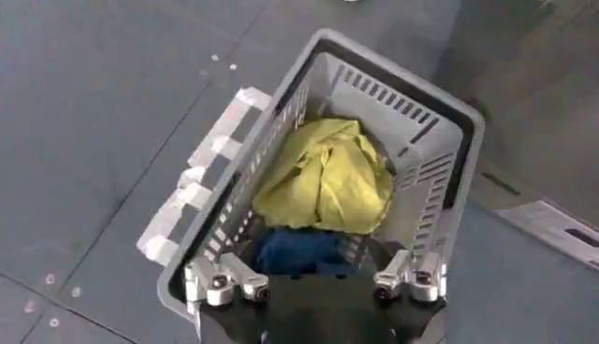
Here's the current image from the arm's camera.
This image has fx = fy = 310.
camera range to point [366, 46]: 81.5cm
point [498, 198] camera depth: 64.7cm
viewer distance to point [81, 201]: 56.1cm
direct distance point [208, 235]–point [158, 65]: 48.0cm
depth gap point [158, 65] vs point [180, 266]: 34.1cm
